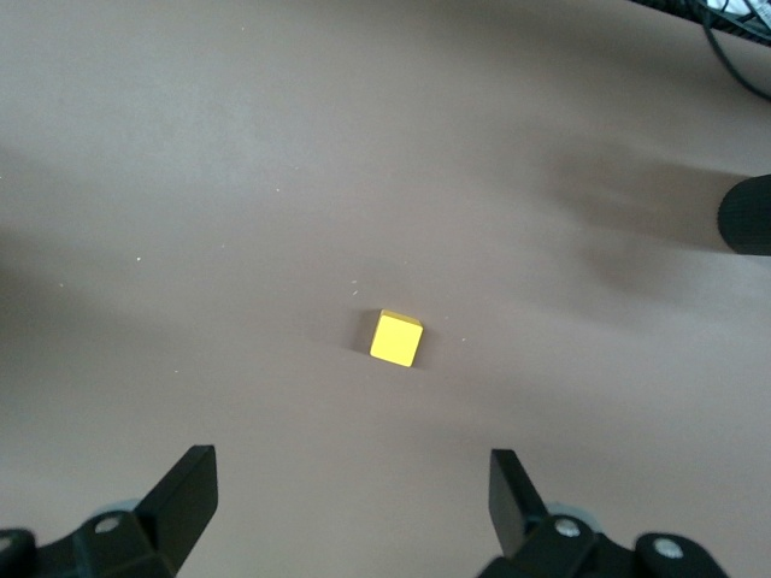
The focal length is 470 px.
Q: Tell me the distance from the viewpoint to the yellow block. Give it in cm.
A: 53.3
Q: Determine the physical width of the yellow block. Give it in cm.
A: 5.1
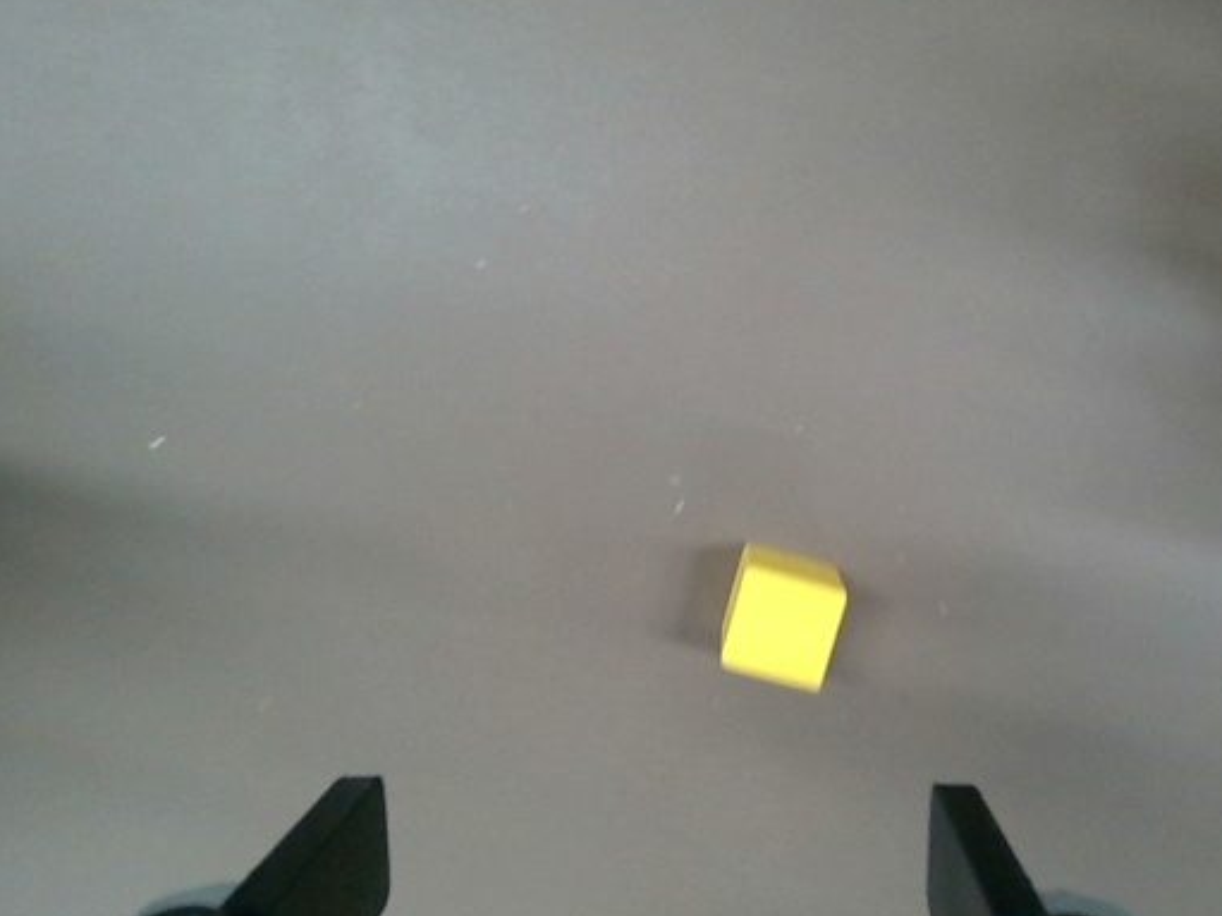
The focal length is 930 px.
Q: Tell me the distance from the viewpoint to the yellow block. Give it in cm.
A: 43.1
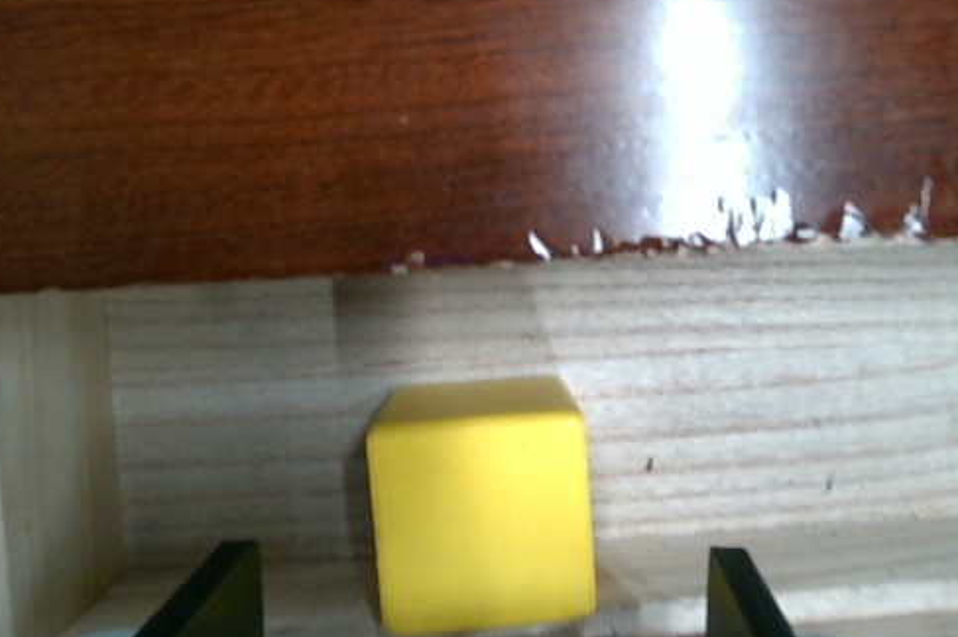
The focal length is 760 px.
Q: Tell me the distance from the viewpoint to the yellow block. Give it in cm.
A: 17.2
